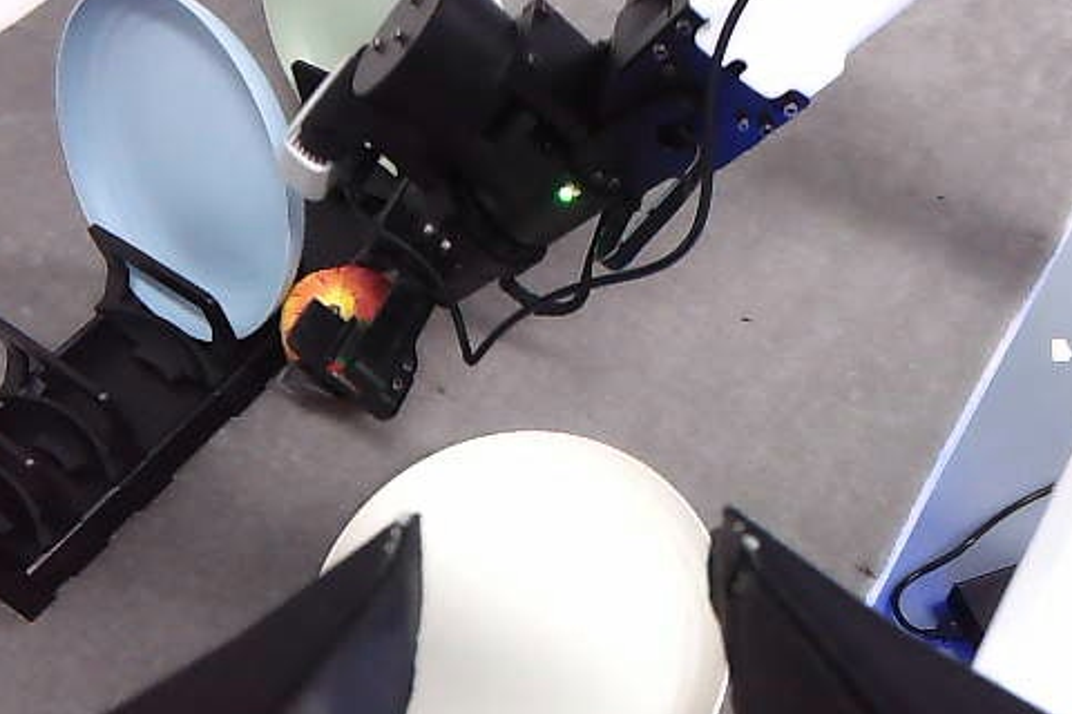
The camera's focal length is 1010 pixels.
Prompt: Is the blue plate more than 10 inches in width?
A: Yes
B: No
Response: B: No

Prompt: Give the depth of the blue plate relative to the camera.
A: 11.0 inches
B: 22.1 inches
C: 5.5 inches
D: 44.5 inches
Response: B: 22.1 inches

